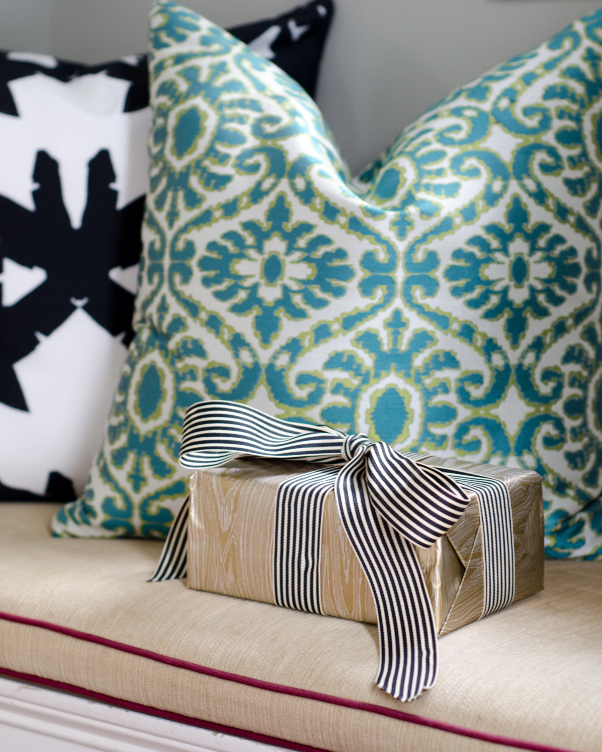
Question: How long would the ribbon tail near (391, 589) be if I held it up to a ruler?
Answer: 0.177 m.

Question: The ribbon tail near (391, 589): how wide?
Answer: 0.038 m.

